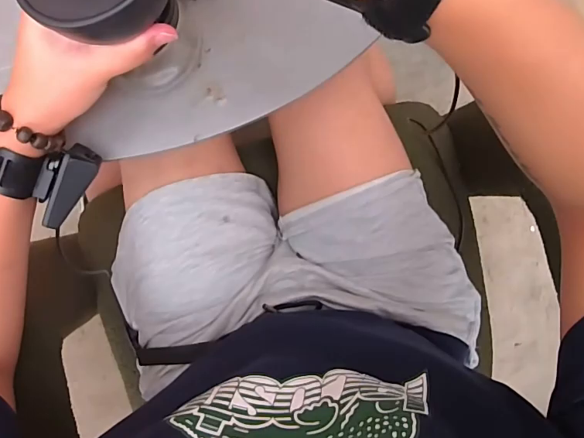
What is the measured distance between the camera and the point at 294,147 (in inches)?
21.83

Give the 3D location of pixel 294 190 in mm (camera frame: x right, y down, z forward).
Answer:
(3, -33, 573)

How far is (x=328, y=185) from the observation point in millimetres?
535

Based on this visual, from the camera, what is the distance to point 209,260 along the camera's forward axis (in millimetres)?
521

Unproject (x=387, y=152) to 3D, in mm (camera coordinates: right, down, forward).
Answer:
(108, -71, 518)

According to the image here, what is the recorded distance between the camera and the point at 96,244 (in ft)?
2.083

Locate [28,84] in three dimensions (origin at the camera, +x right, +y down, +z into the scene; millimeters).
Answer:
(-179, -93, 281)

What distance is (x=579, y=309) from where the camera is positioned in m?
0.244

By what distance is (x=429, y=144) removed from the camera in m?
0.636

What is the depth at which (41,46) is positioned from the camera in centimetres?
26.9

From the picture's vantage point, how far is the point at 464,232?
67.7 centimetres

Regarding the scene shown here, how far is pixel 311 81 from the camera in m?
0.408
